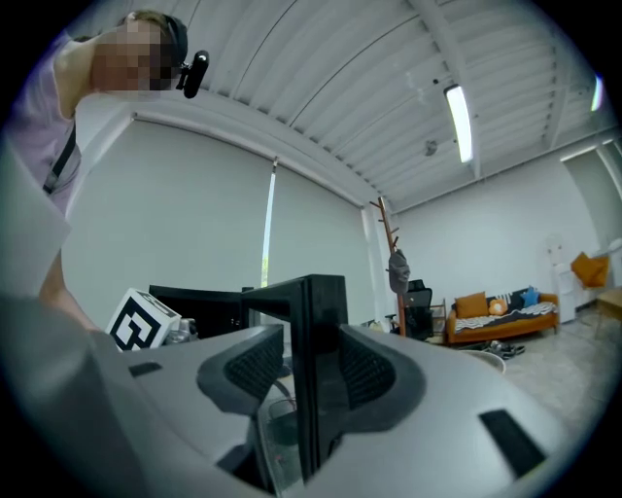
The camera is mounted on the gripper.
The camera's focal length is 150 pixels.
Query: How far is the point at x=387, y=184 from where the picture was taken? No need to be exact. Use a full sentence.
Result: The distance from the camera to the point at x=387, y=184 is 8 ft.
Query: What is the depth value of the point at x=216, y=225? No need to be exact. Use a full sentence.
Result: By my estimate, the point at x=216, y=225 is 3 ft from the camera.
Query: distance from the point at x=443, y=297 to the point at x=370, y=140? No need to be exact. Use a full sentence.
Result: The point at x=443, y=297 and the point at x=370, y=140 sit about 9 ft from each other.
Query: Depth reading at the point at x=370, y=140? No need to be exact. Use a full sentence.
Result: The range from the camera to the point at x=370, y=140 is 5 ft.
